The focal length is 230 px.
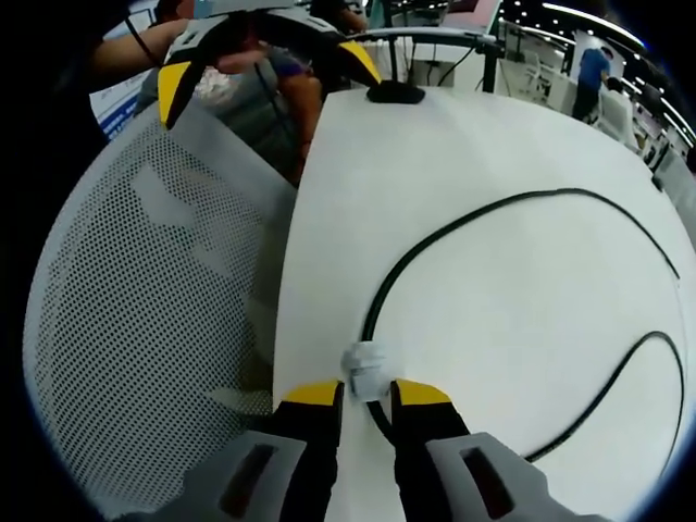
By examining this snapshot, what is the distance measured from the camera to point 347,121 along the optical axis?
0.938 feet

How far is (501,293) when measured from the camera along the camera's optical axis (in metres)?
0.14

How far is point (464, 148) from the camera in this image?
22.6 cm

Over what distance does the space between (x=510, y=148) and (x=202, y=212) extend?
35.6cm

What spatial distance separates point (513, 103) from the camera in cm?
31.6

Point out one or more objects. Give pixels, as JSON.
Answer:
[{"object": "cable gland", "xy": [367, 364]}]

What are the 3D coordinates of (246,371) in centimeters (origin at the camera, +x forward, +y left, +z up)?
(15.6, 9.0, -8.1)

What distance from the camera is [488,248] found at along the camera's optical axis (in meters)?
0.16

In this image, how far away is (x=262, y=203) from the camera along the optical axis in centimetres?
21.0

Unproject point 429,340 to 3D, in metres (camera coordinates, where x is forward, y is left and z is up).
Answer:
(0.133, -0.044, -0.044)

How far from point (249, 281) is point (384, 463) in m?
0.17

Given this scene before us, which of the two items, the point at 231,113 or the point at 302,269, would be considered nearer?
the point at 302,269

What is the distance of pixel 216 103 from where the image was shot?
326 mm

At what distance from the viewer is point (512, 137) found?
238 mm

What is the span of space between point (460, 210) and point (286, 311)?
16.2 centimetres

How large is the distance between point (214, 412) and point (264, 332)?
0.273ft

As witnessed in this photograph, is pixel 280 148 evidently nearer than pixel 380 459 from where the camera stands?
No

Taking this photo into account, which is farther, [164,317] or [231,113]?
[231,113]
